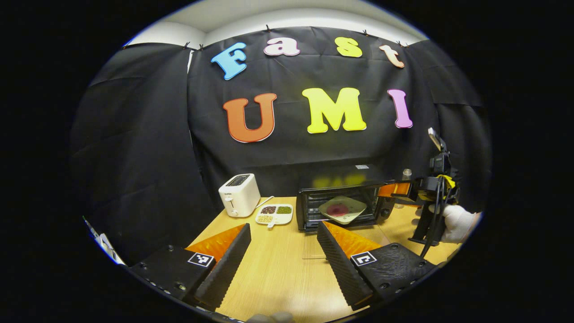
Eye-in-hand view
Q1. In the actual world, the spot at x=387, y=127 is how far from the spot at x=254, y=267?
A1. approx. 963 mm

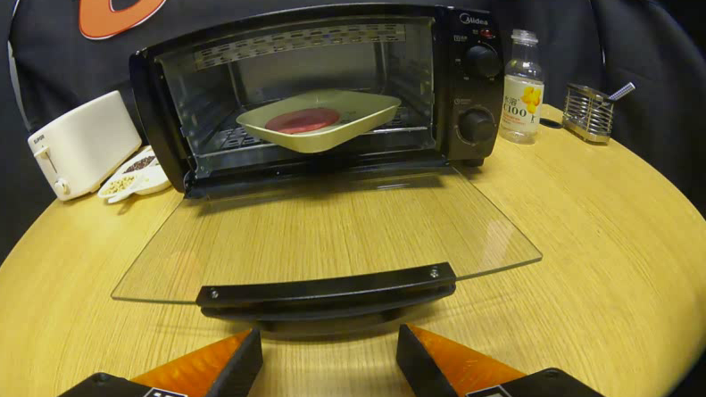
Q2. In the actual world, the black door handle near x=328, y=294 is how far from the spot at x=453, y=372?
A2. approx. 70 mm

